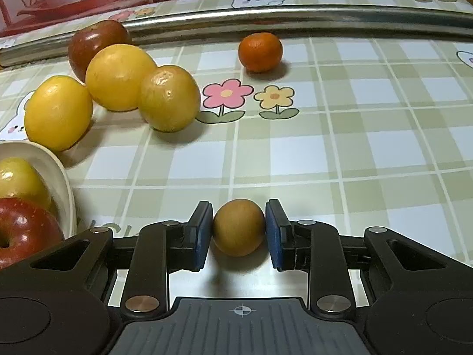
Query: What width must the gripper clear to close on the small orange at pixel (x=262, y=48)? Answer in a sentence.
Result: The true width of the small orange at pixel (x=262, y=48) is 3.7 cm.
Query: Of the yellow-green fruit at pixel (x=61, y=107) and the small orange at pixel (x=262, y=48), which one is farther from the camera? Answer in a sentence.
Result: Between the yellow-green fruit at pixel (x=61, y=107) and the small orange at pixel (x=262, y=48), the one that lies farther from the camera is the small orange.
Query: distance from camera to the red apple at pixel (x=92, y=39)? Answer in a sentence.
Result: The distance between the lens and the red apple at pixel (x=92, y=39) is 26.7 cm.
